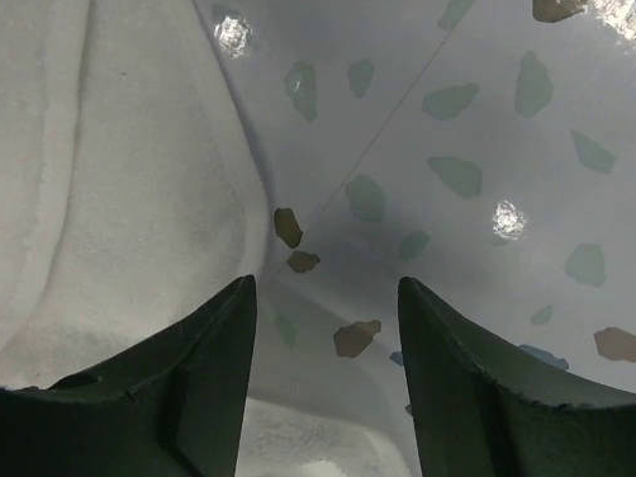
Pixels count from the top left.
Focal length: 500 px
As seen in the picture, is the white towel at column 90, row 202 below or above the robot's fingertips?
above

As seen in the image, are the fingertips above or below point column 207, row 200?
below

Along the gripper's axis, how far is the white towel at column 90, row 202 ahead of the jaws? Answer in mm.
about 30 mm

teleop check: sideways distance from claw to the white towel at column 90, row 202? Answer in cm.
left 7.8 cm

